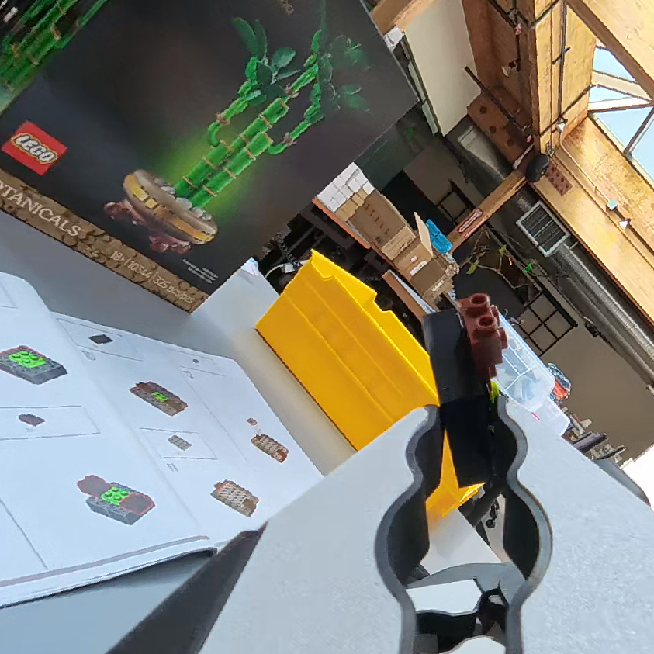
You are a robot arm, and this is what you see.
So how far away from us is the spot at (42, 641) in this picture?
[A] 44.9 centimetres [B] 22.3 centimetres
B
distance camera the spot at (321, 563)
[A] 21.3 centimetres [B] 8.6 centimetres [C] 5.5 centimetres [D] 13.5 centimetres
B
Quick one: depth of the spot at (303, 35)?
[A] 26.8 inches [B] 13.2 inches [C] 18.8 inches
C
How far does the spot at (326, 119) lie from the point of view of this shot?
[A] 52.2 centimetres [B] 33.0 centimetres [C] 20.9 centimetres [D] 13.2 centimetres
A
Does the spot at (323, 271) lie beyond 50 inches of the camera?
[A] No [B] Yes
A
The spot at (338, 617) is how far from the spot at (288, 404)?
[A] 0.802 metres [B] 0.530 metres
B
